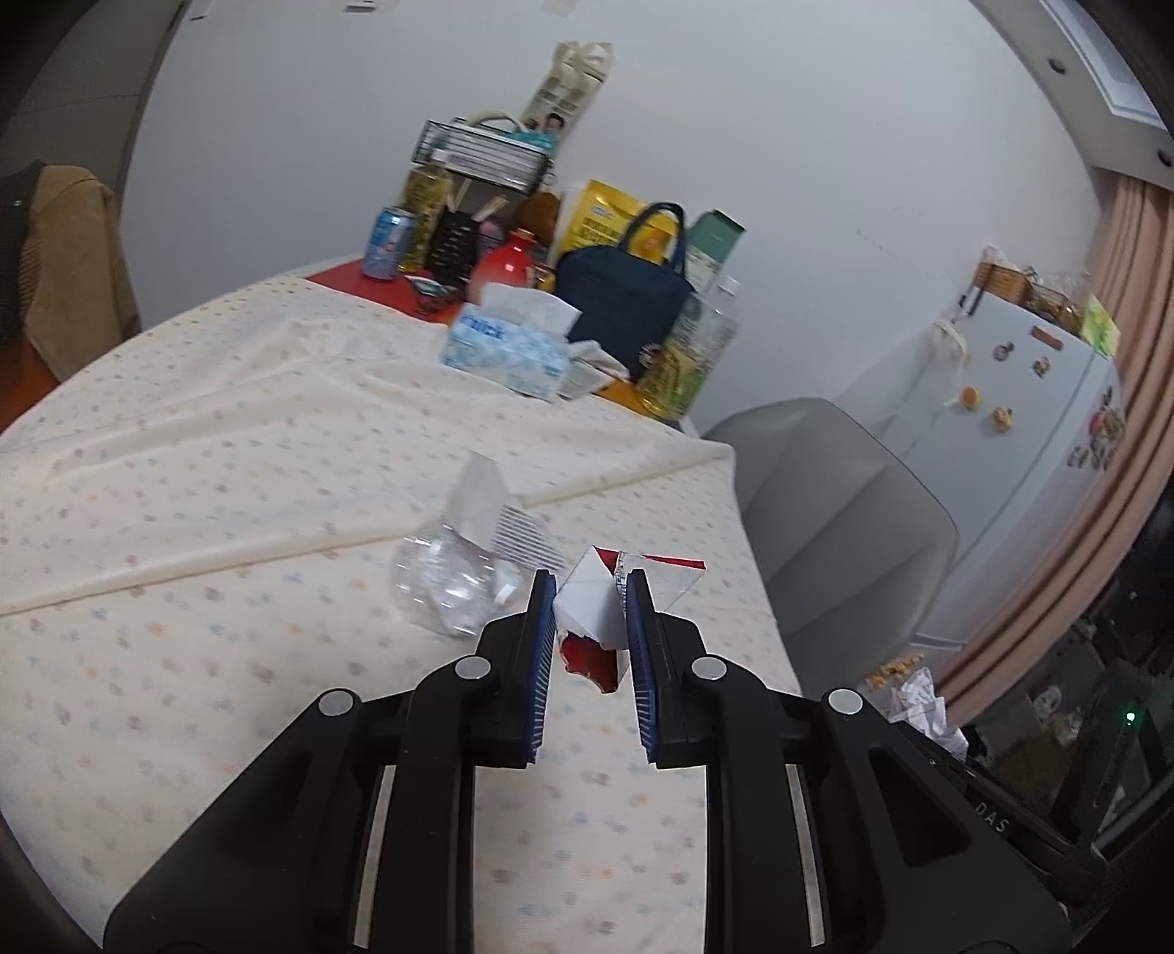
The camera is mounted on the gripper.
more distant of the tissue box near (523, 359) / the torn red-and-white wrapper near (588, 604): tissue box
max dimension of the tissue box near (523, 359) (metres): 0.134
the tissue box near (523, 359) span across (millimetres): 68
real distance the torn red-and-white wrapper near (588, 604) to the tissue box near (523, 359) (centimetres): 38.3
